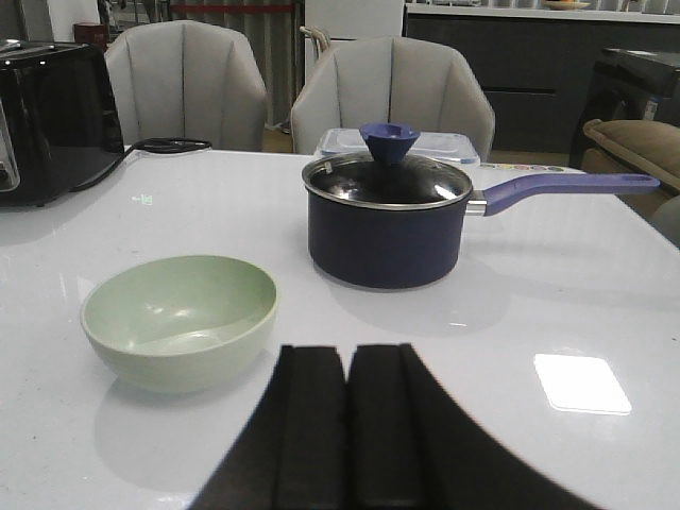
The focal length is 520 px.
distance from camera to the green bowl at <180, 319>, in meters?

The camera is 0.459 m from the green bowl at <180, 319>.

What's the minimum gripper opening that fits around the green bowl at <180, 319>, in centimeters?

12.2 cm wide.

